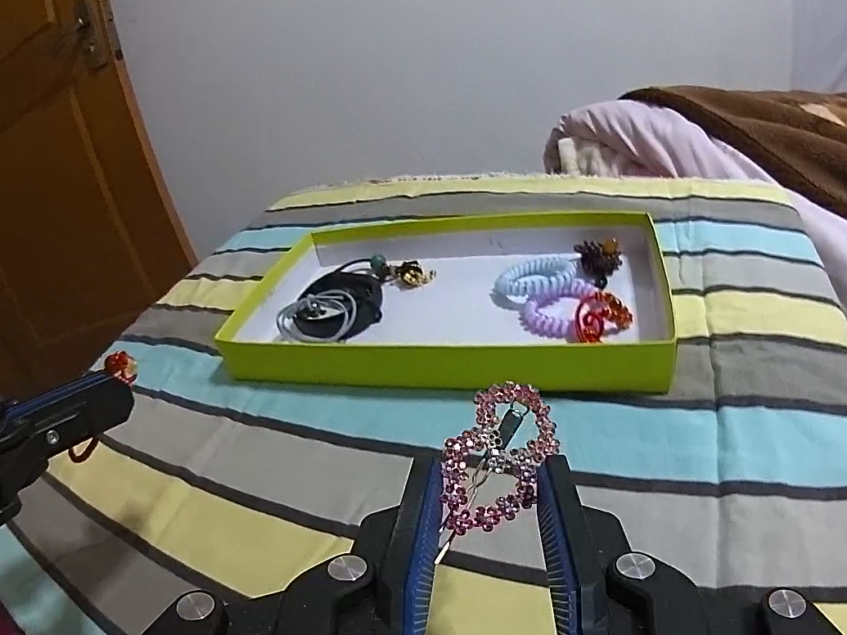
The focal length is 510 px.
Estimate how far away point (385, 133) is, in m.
1.281
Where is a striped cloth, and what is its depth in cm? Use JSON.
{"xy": [754, 476], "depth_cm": 20.0}
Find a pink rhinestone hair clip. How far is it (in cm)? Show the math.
Pixel: (481, 443)
Edge pixels: (460, 534), (530, 386)
Apparent size = sqrt((530 - 460)^2 + (534 - 386)^2) = 164 px
True size: about 4.5 cm
Distance = focal length * true size / apparent size = 510 * 4.5 / 164 = 14.0 cm
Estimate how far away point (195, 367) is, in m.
0.331
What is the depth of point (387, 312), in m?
0.343
